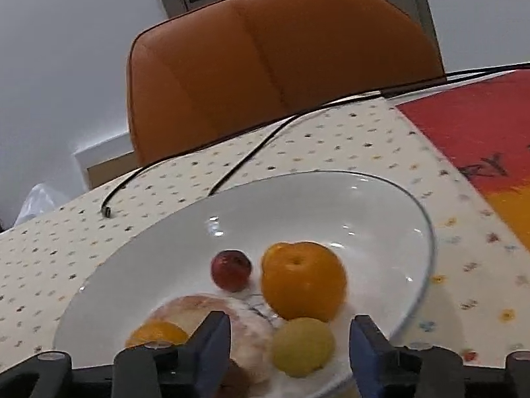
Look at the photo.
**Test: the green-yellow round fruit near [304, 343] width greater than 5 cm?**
No

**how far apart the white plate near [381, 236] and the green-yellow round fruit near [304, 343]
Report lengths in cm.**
~8.1 cm

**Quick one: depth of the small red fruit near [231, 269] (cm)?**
~27.7 cm

